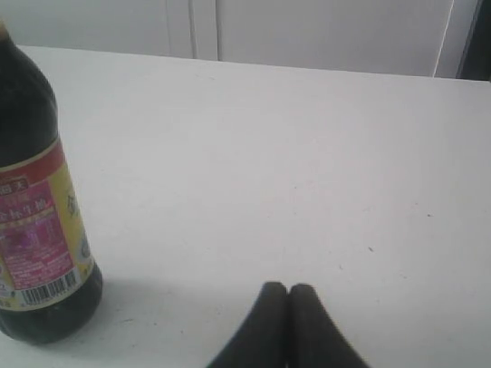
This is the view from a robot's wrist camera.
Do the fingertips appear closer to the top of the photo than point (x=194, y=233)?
No.

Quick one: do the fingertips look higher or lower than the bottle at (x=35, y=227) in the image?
The fingertips are lower in the image.

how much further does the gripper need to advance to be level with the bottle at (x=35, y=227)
Roughly 112 millimetres ahead of the tips.

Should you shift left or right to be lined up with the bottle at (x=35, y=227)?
Going by the photo, left.

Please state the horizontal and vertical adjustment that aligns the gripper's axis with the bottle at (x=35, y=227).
Go 128 millimetres left and 22 millimetres down.

